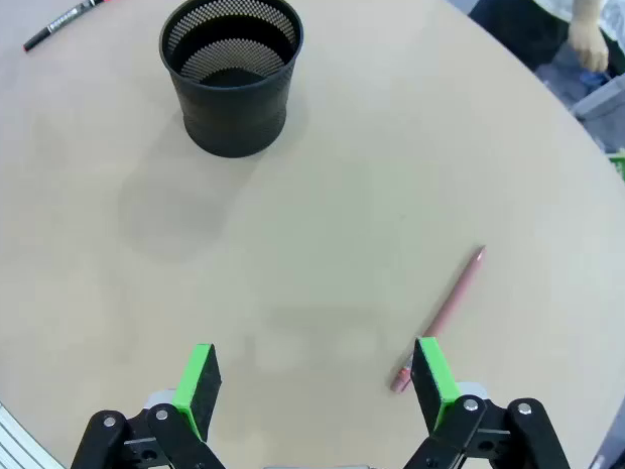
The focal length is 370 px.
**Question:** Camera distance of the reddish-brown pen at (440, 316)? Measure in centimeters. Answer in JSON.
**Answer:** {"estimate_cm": 27.4}

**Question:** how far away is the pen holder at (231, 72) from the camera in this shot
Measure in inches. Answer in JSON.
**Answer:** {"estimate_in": 10.8}

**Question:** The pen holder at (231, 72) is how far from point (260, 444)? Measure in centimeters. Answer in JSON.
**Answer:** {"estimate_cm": 29.2}

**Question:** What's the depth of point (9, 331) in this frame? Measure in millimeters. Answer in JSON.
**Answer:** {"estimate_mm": 217}

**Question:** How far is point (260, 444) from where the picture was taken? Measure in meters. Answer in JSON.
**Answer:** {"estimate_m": 0.238}

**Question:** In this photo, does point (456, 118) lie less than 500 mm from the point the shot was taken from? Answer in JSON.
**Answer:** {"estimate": true}

